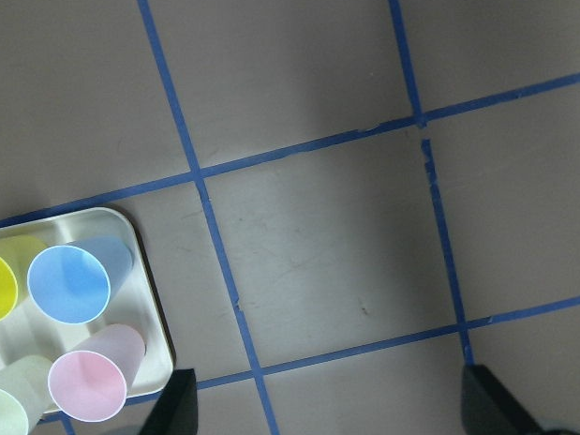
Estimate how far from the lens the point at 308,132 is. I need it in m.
0.454 m

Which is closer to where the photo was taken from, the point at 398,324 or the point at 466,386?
the point at 466,386

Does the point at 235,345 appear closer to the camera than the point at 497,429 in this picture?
nope

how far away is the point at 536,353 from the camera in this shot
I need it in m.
0.497 m

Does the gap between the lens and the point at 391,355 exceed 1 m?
nope

